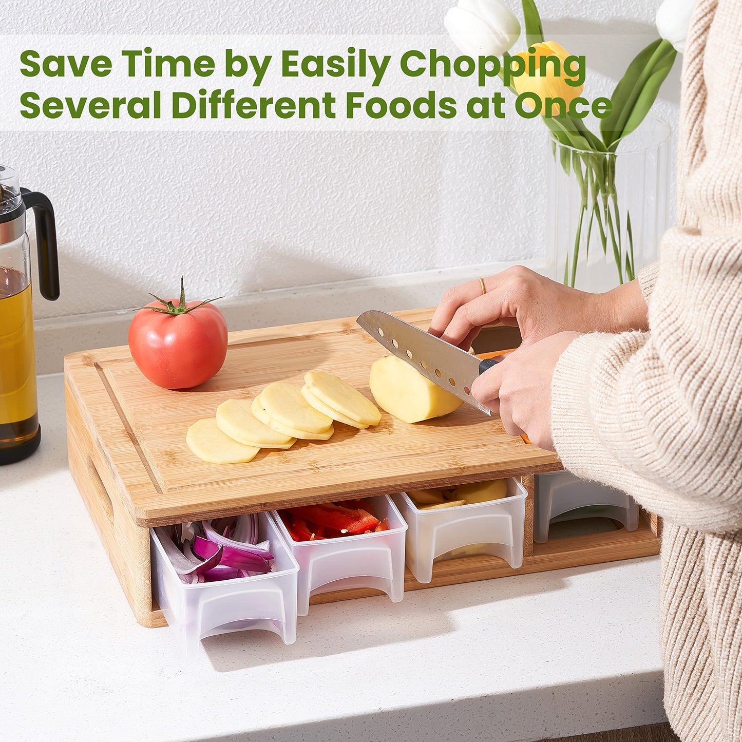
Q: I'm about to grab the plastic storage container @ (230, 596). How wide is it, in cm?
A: In reality, the plastic storage container @ (230, 596) is 9.1 centimeters wide.
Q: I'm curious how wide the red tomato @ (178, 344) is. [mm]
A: The real width of the red tomato @ (178, 344) is roughly 77 millimeters.
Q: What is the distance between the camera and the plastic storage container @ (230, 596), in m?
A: The camera is separated from the plastic storage container @ (230, 596) by 1.160 meters.
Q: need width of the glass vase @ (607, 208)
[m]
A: The physical width of the glass vase @ (607, 208) comes out to 0.128 meters.
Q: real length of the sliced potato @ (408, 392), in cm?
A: In the real world, the longest dimension of the sliced potato @ (408, 392) is about 7.6 centimeters.
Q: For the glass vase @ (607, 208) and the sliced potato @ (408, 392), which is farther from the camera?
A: When the glass vase @ (607, 208) and the sliced potato @ (408, 392) are compared by camera distance, the farther is the glass vase.
